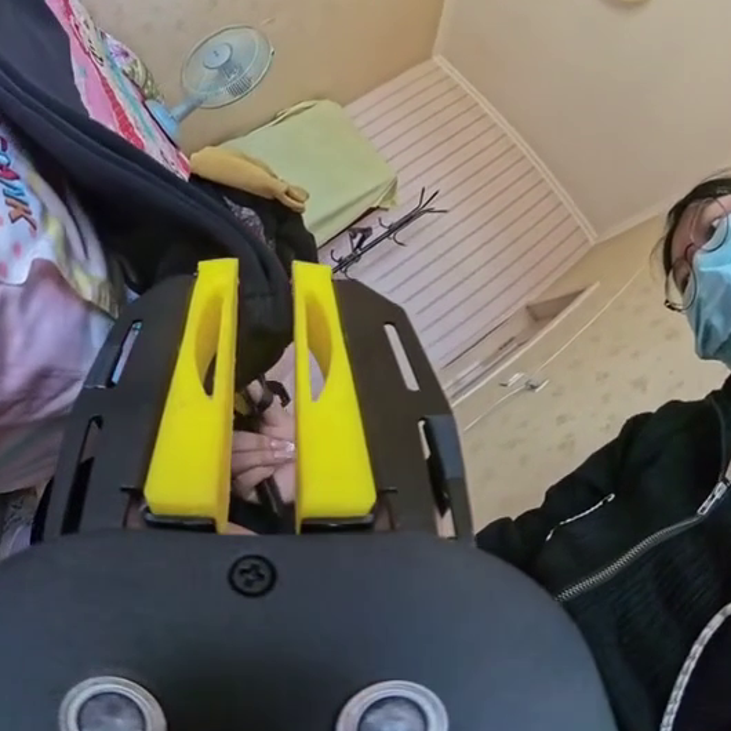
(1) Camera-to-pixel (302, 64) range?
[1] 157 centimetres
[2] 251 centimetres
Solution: [1]
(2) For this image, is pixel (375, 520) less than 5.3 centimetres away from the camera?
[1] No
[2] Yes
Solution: [1]
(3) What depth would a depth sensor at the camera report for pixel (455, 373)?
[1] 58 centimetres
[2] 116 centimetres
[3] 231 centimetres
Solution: [3]
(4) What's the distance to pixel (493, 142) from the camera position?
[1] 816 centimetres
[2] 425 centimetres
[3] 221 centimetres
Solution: [3]
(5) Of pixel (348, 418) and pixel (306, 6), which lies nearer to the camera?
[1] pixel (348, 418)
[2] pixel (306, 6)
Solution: [1]
